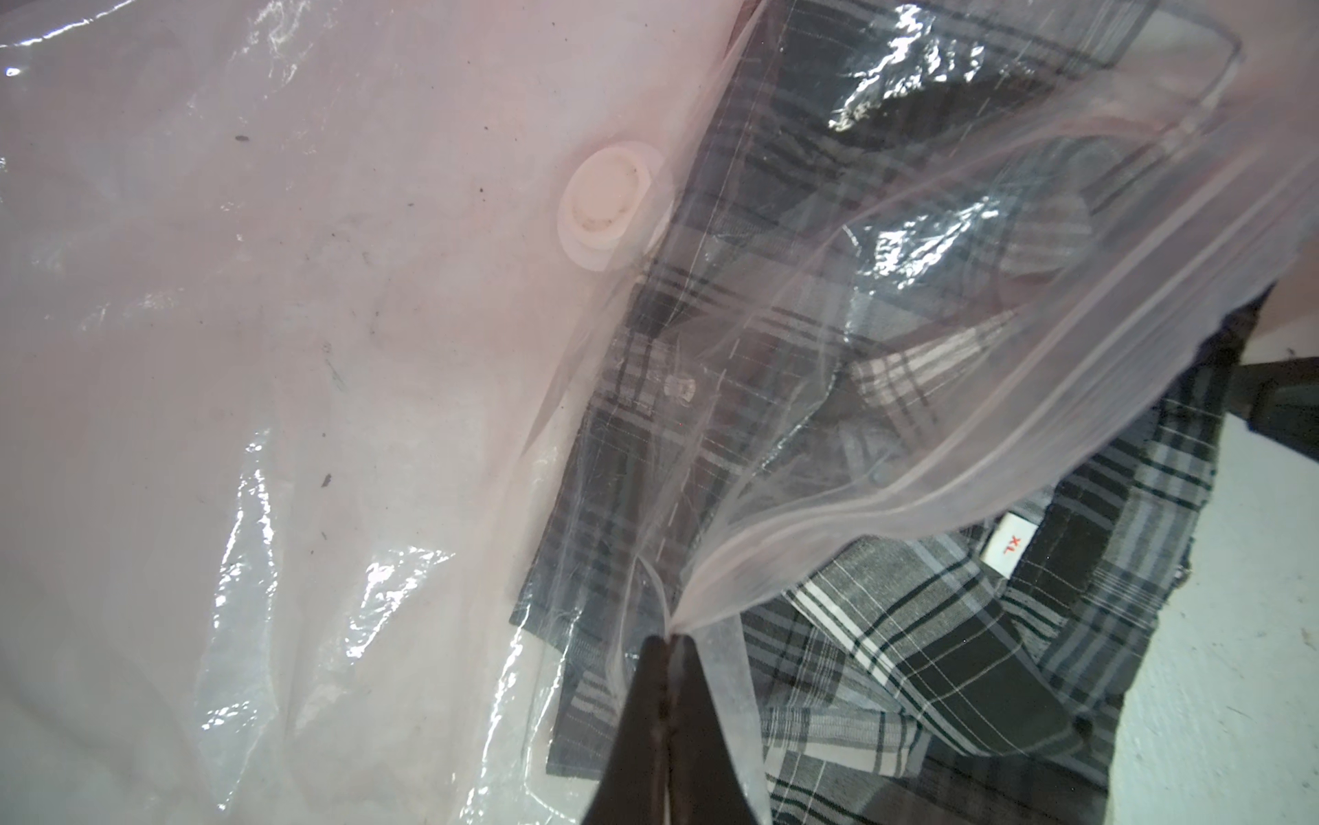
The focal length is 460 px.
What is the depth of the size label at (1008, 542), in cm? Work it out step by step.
True span ≈ 1.8 cm
Edge pixels: (993, 568), (1022, 518)
Apparent span = sqrt((1022 - 993)^2 + (568 - 518)^2) = 58 px
Distance = focal length * true span / apparent span = 460 * 1.8 / 58 = 14.3 cm
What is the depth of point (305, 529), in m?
0.214
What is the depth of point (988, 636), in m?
0.152
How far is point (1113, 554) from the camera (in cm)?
15.7
